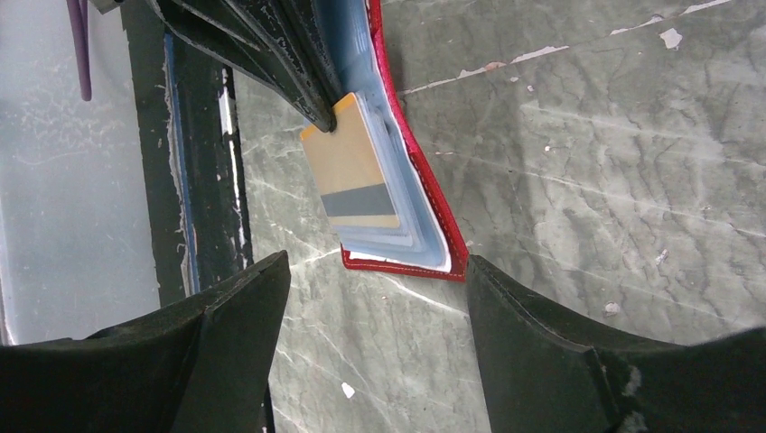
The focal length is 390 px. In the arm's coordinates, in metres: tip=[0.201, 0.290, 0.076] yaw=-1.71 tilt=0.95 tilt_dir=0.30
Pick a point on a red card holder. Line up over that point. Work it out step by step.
Red card holder: at (455, 244)
Going straight down, the gripper lands at: (395, 258)
Error right in the picture: about 0.023 m
Error up in the picture: about 0.006 m
Picture right, in the arm's axes = (cos(yaw), sin(yaw)) = (cos(-1.71), sin(-1.71)) = (-0.139, -0.990)
Picture up, in the arm's axes = (-sin(yaw), cos(yaw)) = (0.990, -0.139)
Move = error right * picture right + error up * picture up = 0.023 * (-0.139, -0.990) + 0.006 * (0.990, -0.139) = (0.003, -0.024) m
Target = tip + move = (0.201, 0.290) + (0.003, -0.024) = (0.204, 0.266) m
Length of the move = sqrt(0.003^2 + (-0.024)^2) = 0.024 m
Lined up before the move (within 0.02 m)? 0.024 >= 0.02, so no
